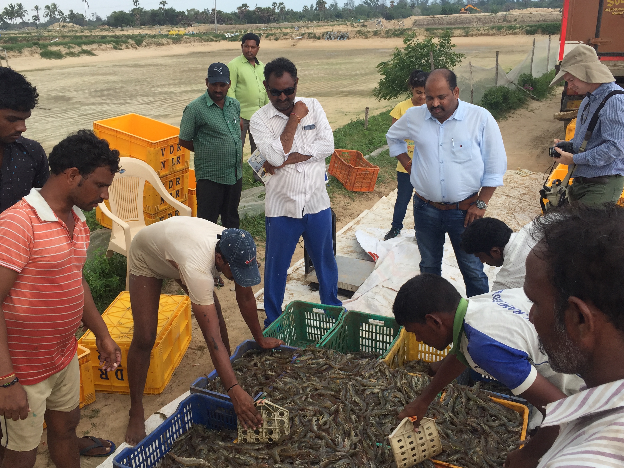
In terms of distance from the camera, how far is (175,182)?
660cm

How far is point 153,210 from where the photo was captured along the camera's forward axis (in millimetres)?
6287

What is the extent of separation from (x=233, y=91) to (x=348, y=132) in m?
6.25

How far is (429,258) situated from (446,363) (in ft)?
7.20

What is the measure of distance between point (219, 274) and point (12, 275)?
3.46 m

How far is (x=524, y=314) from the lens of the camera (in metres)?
2.61

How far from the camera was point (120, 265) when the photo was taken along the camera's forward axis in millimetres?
5901

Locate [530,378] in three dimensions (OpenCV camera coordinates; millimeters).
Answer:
(1005, 663, 2377)

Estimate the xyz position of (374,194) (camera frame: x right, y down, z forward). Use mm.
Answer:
(1098, -693, 9149)

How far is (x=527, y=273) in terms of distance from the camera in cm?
127

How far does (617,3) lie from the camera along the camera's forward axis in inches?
394

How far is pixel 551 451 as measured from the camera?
119 cm

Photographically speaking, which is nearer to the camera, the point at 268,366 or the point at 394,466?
the point at 394,466

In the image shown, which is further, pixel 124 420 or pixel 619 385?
pixel 124 420

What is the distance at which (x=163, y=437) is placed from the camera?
317 cm

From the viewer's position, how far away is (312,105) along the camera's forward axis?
4.71m

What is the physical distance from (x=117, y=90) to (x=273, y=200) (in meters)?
20.4

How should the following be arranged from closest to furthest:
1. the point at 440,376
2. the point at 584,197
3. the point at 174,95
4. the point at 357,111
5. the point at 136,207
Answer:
1. the point at 440,376
2. the point at 584,197
3. the point at 136,207
4. the point at 357,111
5. the point at 174,95

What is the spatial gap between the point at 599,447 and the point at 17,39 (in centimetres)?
5779

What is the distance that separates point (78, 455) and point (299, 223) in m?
2.52

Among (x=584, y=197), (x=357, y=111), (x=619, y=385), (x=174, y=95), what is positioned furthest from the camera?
(x=174, y=95)

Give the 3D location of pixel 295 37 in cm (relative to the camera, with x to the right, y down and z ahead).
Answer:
(-185, -2157, 5716)
